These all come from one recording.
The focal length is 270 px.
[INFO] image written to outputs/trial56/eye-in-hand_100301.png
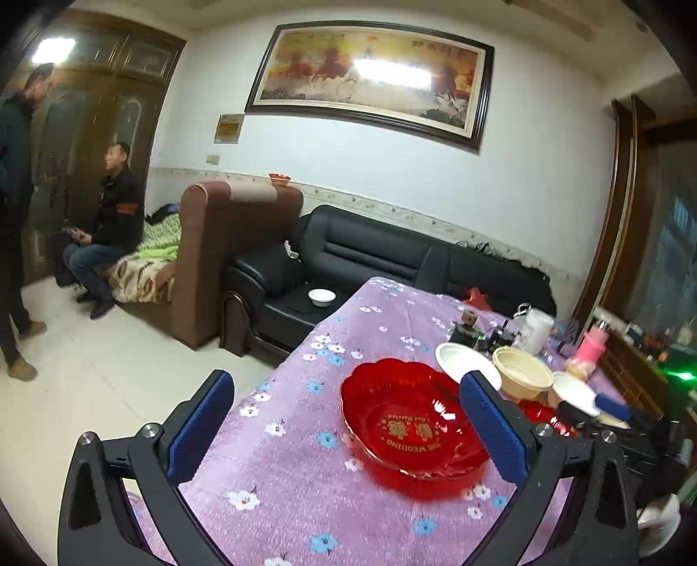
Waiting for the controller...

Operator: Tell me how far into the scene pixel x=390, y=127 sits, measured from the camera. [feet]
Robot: 5
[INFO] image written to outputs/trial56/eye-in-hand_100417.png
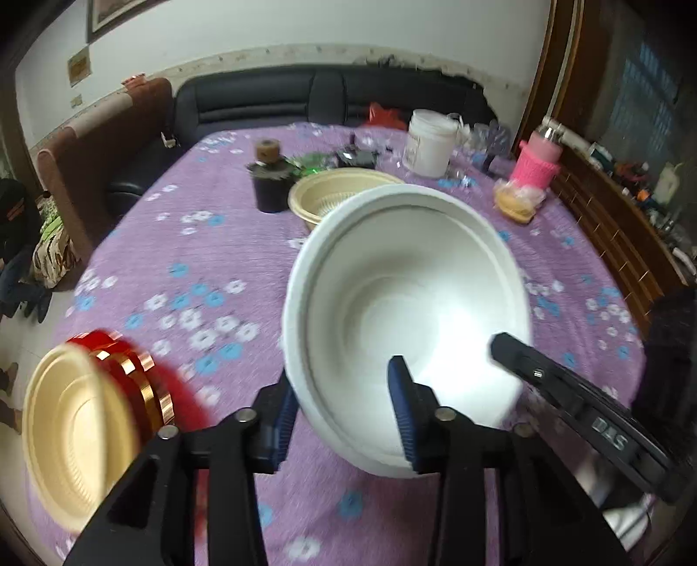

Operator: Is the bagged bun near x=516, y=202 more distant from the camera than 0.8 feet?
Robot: yes
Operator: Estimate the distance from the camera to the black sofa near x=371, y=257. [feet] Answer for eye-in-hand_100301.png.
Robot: 5
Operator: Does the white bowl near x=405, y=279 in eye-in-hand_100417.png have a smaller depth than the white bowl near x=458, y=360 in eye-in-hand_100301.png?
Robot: yes
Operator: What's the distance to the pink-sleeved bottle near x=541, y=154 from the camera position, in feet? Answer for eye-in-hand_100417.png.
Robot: 1
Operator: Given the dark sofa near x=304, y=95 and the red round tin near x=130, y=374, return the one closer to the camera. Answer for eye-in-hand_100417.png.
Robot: red round tin
